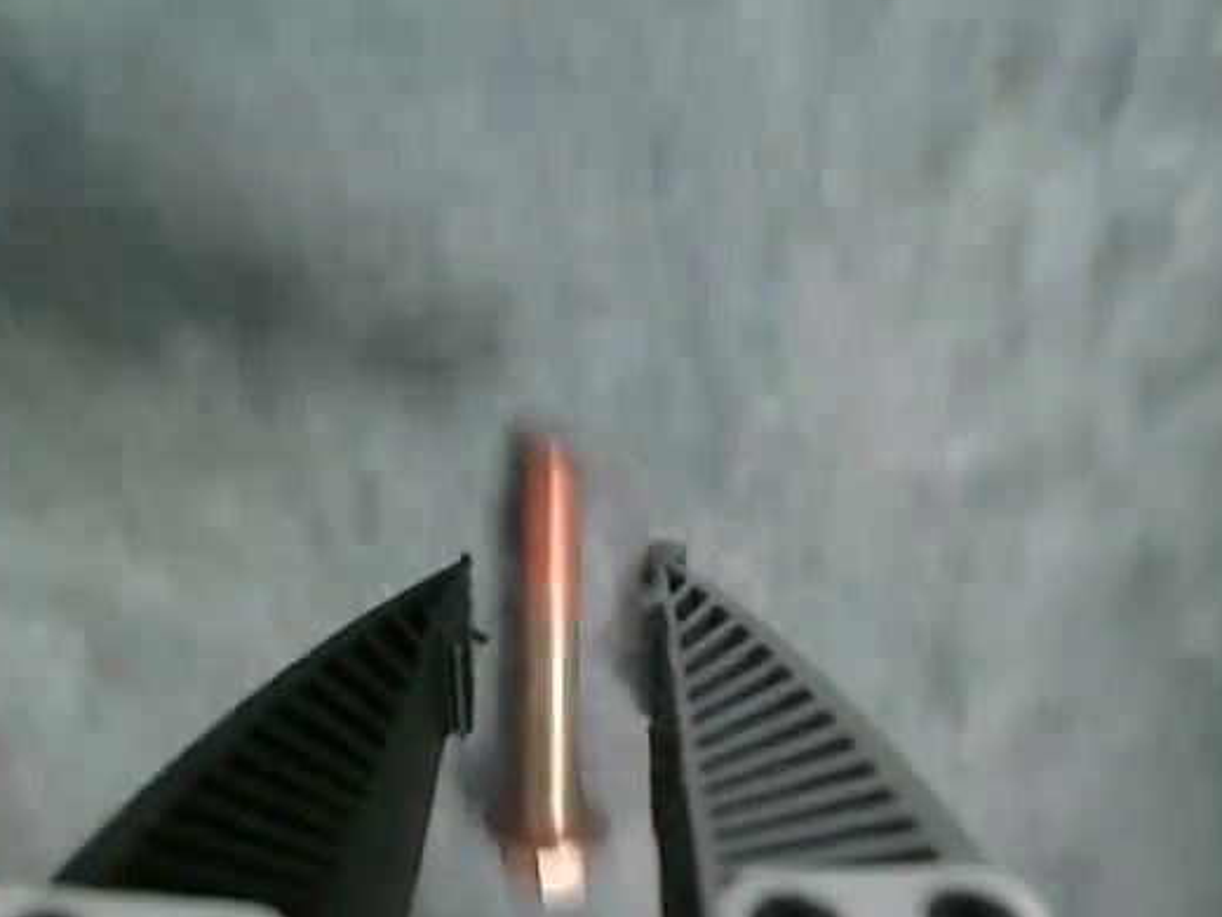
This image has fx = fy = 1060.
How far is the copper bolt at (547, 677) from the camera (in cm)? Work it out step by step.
Actual size ~ 7.9 cm
Edges: (547, 436), (547, 904)
Size in the image = 904 - 436 = 468 px
Distance from the camera = focal length * actual size / size in the image = 1060 * 7.9 / 468 = 17.9 cm
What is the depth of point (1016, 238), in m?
0.16
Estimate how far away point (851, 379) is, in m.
0.17
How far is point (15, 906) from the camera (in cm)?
7.3
